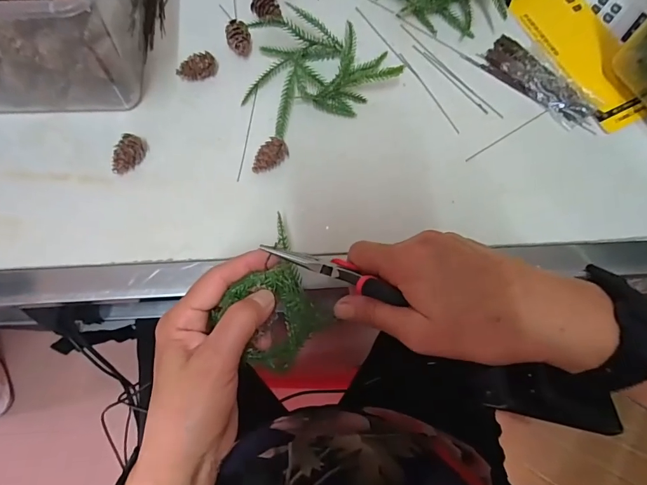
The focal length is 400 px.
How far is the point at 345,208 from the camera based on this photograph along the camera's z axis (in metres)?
0.354

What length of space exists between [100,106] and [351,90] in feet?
0.763

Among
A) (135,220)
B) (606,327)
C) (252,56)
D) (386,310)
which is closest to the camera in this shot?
(606,327)

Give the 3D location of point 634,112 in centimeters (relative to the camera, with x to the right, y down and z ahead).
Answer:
(29.6, -12.5, 40.9)

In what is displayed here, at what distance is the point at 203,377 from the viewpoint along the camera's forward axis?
0.223 metres

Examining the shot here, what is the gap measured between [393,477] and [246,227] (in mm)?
223

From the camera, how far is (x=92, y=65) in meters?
0.292

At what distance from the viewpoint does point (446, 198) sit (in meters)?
0.369

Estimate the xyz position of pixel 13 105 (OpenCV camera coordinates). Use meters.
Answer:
(-0.277, -0.122, 0.329)

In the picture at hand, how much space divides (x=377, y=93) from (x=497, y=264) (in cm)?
22.2

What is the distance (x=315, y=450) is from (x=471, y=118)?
1.070ft

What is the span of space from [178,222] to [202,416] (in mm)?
176

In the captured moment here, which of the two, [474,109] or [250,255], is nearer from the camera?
[250,255]

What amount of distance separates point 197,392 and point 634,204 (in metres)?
0.419

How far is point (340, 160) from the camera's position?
364 mm

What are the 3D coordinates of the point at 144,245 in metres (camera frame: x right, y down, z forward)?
(-0.155, 0.003, 0.334)

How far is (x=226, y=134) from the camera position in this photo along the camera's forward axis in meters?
0.362

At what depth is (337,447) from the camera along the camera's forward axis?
0.330m

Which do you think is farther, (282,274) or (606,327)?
(282,274)

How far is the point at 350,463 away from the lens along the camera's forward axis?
31.1 centimetres

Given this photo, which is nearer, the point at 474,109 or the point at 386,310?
the point at 386,310

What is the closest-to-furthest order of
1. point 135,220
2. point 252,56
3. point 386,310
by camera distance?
point 386,310, point 135,220, point 252,56

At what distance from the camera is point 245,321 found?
0.234 m
